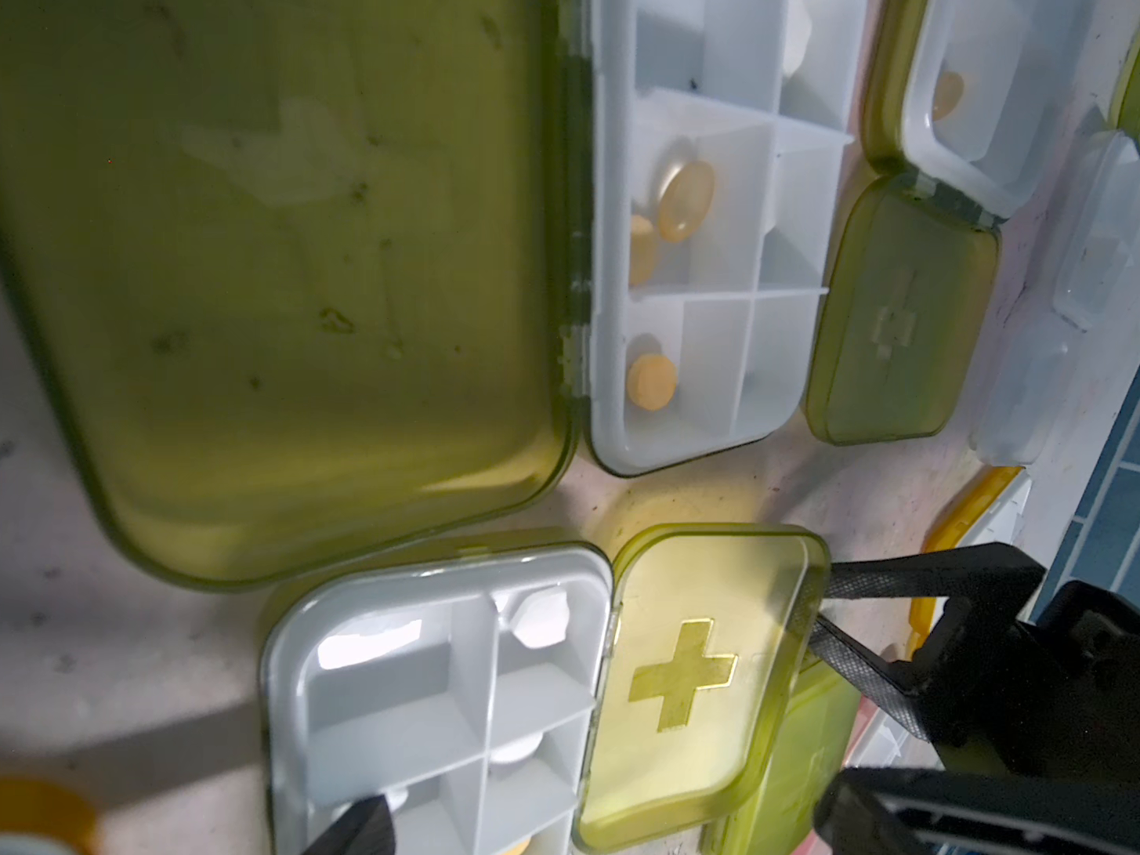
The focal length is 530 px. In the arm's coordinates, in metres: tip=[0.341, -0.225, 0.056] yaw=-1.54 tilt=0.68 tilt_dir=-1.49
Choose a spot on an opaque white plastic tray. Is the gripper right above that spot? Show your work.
Opaque white plastic tray: at (402, 684)
Going straight down, the gripper lands at: (526, 694)
Error right in the picture ≈ -0.023 m
Error up in the picture ≈ 0.009 m
Picture right, in the arm's axes = (cos(yaw), sin(yaw)) = (cos(-1.54), sin(-1.54)) = (0.031, -1.000)
Picture up, in the arm's axes = (-sin(yaw), cos(yaw)) = (1.000, 0.031)
Move = error right · picture right + error up · picture up = -0.023 · (0.031, -1.000) + 0.009 · (1.000, 0.031) = (0.008, 0.023) m
Target = tip + move = (0.341, -0.225) + (0.008, 0.023) = (0.349, -0.202) m
Distance to move = √(0.008² + 0.023²) = 0.024 m
Lined up (within 0.02 m)? 0.024 ≥ 0.02, so no
